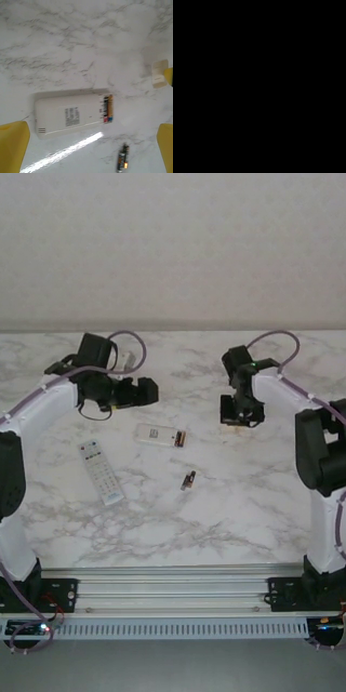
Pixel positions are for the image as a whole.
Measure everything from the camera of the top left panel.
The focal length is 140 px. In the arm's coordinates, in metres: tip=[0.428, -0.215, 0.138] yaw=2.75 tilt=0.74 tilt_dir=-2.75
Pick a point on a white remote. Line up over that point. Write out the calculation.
White remote: at (69, 116)
Where the gripper would land: (50, 106)
Error right in the picture ≈ 0.027 m
Error up in the picture ≈ -0.015 m
Picture right, in the arm's axes = (cos(yaw), sin(yaw)) = (cos(2.75), sin(2.75)) = (-0.924, 0.382)
Picture up, in the arm's axes = (-sin(yaw), cos(yaw)) = (-0.382, -0.924)
Move = error right × picture right + error up × picture up = 0.027 × (-0.924, 0.382) + (-0.015) × (-0.382, -0.924) = (-0.019, 0.024) m
New position = tip + move = (0.428, -0.215) + (-0.019, 0.024) = (0.409, -0.191) m
Length of the move = √((-0.019)² + 0.024²) = 0.031 m
Lined up before the move (within 0.02 m)? 0.031 ≥ 0.02, so no
